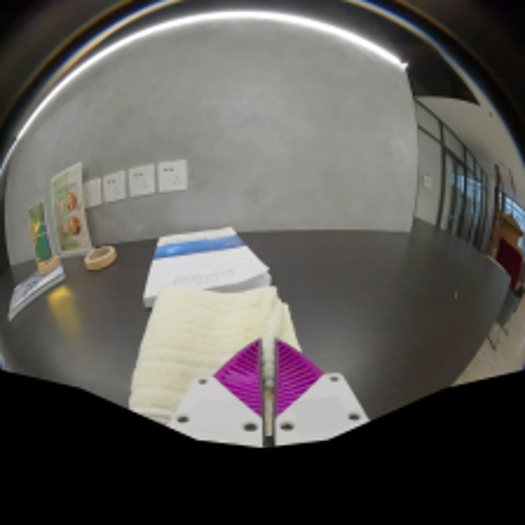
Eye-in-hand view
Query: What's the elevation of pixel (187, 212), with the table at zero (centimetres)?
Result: 7.6 cm
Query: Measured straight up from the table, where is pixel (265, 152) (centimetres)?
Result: 24.5 cm
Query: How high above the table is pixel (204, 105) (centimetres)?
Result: 40.5 cm
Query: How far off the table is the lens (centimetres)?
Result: 19.4 cm
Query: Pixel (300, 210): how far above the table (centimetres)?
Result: 6.7 cm
